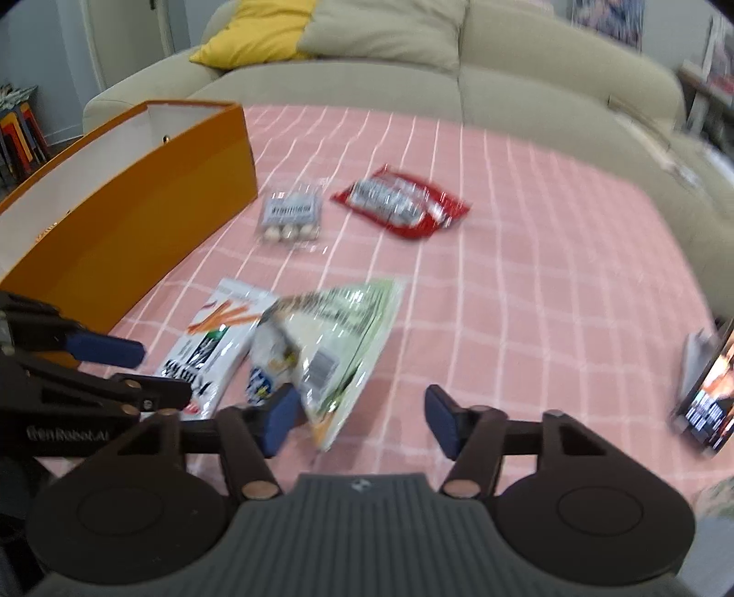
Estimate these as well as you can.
From the camera's viewpoint, the closer of the point at (350, 189) and the point at (240, 299) is the point at (240, 299).
The straight-line distance between the point at (378, 238) and the point at (240, 299) is 5.3 in.
The z-distance from the camera to the point at (491, 358) is 9.4 in.
The camera is separated from the point at (70, 229) by 7.0 in.
The camera sees the point at (573, 373) at a depth of 9.0 in.
In the comparison between the point at (640, 180) and the point at (378, 238), the closer to the camera is the point at (378, 238).
From the point at (640, 180) to the point at (350, 189) it is 23.2 in.
